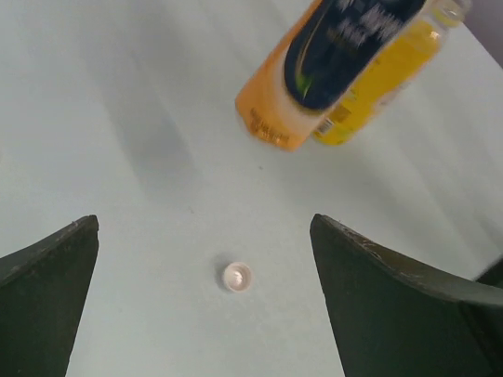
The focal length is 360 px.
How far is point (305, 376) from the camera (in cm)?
37.0
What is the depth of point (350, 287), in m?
0.11
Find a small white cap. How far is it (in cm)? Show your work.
Position in the image: (237, 277)
Edge pixels: (221, 277), (251, 277)
Apparent size = 251 - 221 = 30 px
True size ≈ 3.3 cm
Distance = focal length × true size / apparent size = 360 × 3.3 / 30 = 39.6 cm
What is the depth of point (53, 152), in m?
0.40
